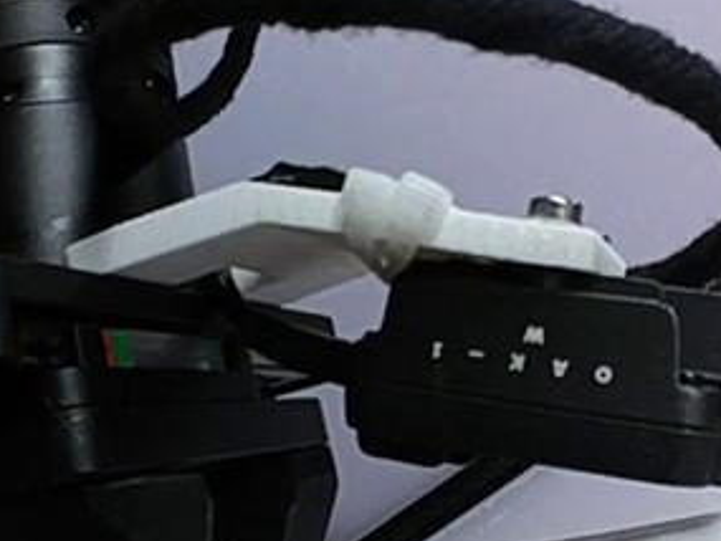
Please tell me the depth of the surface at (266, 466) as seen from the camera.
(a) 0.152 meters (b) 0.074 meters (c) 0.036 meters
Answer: (a) 0.152 meters
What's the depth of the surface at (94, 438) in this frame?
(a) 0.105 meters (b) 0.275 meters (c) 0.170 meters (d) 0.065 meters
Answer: (a) 0.105 meters
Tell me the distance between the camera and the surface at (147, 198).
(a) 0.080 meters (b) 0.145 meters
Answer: (b) 0.145 meters
